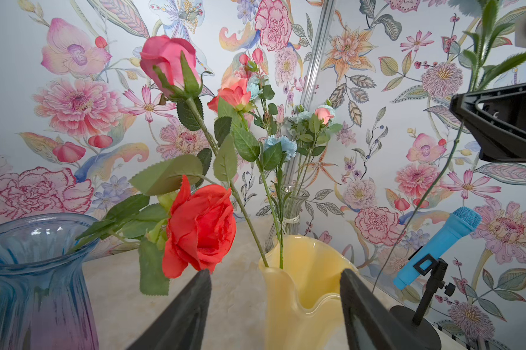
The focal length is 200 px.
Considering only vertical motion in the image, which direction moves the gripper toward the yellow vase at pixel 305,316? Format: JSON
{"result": "down"}
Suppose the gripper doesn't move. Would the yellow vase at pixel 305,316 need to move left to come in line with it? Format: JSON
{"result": true}
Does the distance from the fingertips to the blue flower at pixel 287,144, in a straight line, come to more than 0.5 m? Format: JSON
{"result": false}
